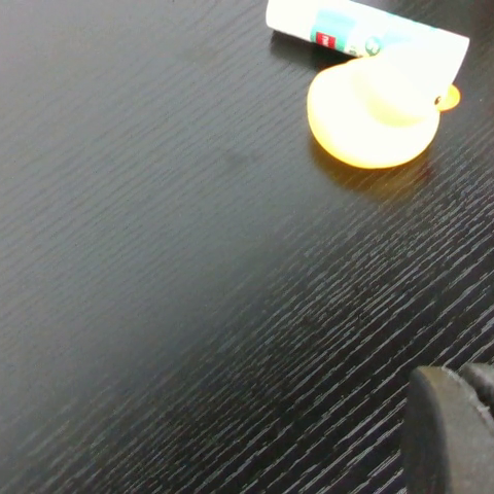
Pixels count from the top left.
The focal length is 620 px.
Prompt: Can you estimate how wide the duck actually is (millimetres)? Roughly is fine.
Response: I'd say 52 mm.

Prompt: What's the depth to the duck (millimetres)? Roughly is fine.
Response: Looks like 216 mm.

